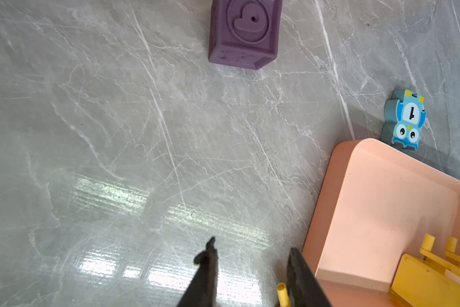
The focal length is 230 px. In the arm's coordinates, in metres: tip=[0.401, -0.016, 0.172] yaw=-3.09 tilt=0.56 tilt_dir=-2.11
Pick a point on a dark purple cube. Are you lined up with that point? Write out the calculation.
Dark purple cube: pixel (245, 5)
Where the gripper would land: (206, 180)
Error right in the picture ≈ 0.026 m
Error up in the picture ≈ 0.148 m
Picture right, in the arm's axes = (cos(yaw), sin(yaw)) = (cos(-3.09), sin(-3.09)) = (-0.999, -0.052)
Picture up, in the arm's axes = (-sin(yaw), cos(yaw)) = (0.052, -0.999)
Move = error right × picture right + error up × picture up = 0.026 × (-0.999, -0.052) + 0.148 × (0.052, -0.999) = (-0.018, -0.149) m
Target = tip + move = (0.401, -0.016) + (-0.018, -0.149) = (0.383, -0.165) m
Distance to move = √((-0.018)² + (-0.149)²) = 0.150 m
Lined up (within 0.02 m)? 0.150 ≥ 0.02, so no
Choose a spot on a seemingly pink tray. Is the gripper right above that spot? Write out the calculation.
Seemingly pink tray: pixel (388, 199)
Where the gripper would land: (206, 180)
Error right in the picture ≈ 0.246 m
Error up in the picture ≈ -0.042 m
Picture right, in the arm's axes = (cos(yaw), sin(yaw)) = (cos(-3.09), sin(-3.09)) = (-0.999, -0.052)
Picture up, in the arm's axes = (-sin(yaw), cos(yaw)) = (0.052, -0.999)
Move = error right × picture right + error up × picture up = 0.246 × (-0.999, -0.052) + (-0.042) × (0.052, -0.999) = (-0.248, 0.029) m
Target = tip + move = (0.401, -0.016) + (-0.248, 0.029) = (0.153, 0.013) m
Distance to move = √((-0.248)² + 0.029²) = 0.250 m
Lined up (within 0.02 m)? 0.250 ≥ 0.02, so no
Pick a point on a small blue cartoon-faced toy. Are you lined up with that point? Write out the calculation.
Small blue cartoon-faced toy: pixel (404, 108)
Where the gripper would land: (206, 180)
Error right in the picture ≈ 0.250 m
Error up in the picture ≈ 0.073 m
Picture right, in the arm's axes = (cos(yaw), sin(yaw)) = (cos(-3.09), sin(-3.09)) = (-0.999, -0.052)
Picture up, in the arm's axes = (-sin(yaw), cos(yaw)) = (0.052, -0.999)
Move = error right × picture right + error up × picture up = 0.250 × (-0.999, -0.052) + 0.073 × (0.052, -0.999) = (-0.246, -0.086) m
Target = tip + move = (0.401, -0.016) + (-0.246, -0.086) = (0.155, -0.102) m
Distance to move = √((-0.246)² + (-0.086)²) = 0.261 m
Lined up (within 0.02 m)? 0.261 ≥ 0.02, so no
